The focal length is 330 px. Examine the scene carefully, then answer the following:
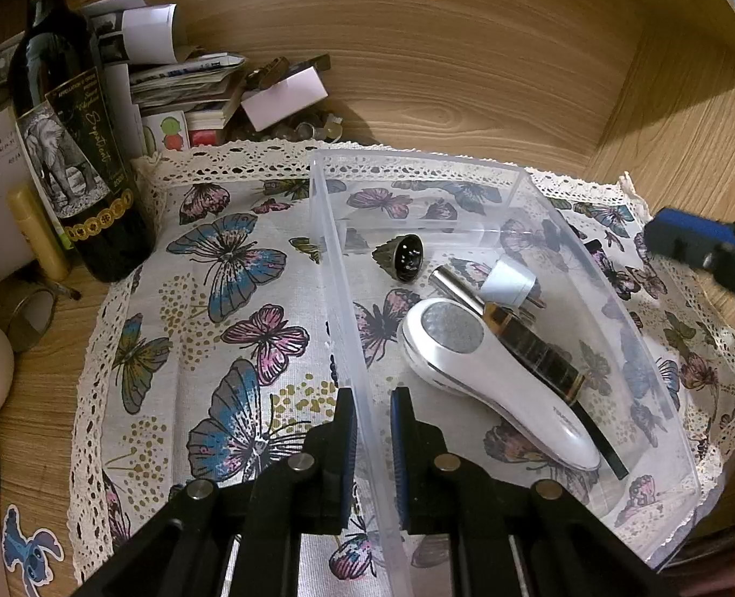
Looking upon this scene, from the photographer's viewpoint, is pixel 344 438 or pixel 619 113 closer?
pixel 344 438

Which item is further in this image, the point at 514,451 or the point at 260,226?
the point at 260,226

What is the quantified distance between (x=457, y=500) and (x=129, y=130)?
0.948 feet

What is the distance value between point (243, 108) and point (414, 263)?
0.205m

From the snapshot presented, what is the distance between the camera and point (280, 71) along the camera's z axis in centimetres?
22.9

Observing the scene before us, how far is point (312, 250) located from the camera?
238 millimetres

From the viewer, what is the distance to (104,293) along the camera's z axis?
201 mm

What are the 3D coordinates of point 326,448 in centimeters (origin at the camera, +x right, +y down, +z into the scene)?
(-1.1, 4.1, 8.3)

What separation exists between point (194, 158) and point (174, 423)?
0.668 feet

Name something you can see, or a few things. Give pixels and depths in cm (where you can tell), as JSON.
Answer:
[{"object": "dark round cap", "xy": [405, 258], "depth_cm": 21.8}, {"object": "dark wine bottle", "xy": [79, 145]}, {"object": "white plug adapter", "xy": [507, 282], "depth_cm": 19.9}, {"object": "silver tube", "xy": [453, 285], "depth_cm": 21.4}, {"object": "clear plastic bin", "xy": [645, 344]}, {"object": "wooden wall", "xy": [456, 64], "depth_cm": 30.1}]

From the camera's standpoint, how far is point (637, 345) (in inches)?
5.40

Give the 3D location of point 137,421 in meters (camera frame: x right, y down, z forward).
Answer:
(-0.128, 0.066, 0.142)

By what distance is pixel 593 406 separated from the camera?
182 millimetres

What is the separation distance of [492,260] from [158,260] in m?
0.263

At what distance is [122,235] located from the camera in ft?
0.636

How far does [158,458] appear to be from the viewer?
0.430ft

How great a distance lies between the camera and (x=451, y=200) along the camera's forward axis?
0.232 m

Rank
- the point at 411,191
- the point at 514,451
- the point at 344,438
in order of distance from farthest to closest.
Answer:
the point at 411,191 → the point at 514,451 → the point at 344,438
